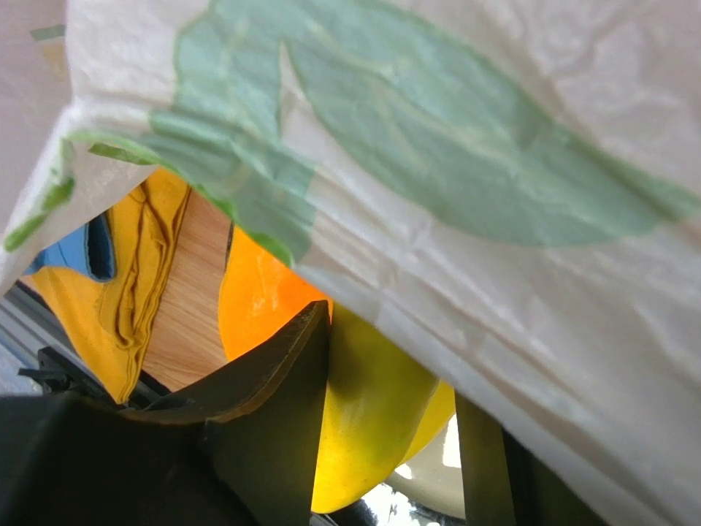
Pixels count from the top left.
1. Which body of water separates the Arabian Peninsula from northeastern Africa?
The Red Sea
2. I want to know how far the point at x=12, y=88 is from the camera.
About 205 millimetres.
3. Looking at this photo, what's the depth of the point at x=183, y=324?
The depth is 337 millimetres.
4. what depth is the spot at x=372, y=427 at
138 millimetres or so.
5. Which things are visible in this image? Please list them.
Leaf-print bag, dark gripper jaws, yellow-green object, orange object, yellow cloth, blue cloth, wooden surface, shiny metallic surface
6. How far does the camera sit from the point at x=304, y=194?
The point at x=304, y=194 sits about 133 millimetres away.
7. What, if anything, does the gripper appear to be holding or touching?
The gripper appears to have a smooth yellow-green object between its dark jaws.
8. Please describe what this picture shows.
A pale bag with a green leaf print covers much of the view, while dark gripper jaws surround a smooth yellow-green object beside an orange object, with yellow and blue cloths and a wooden surface behind.
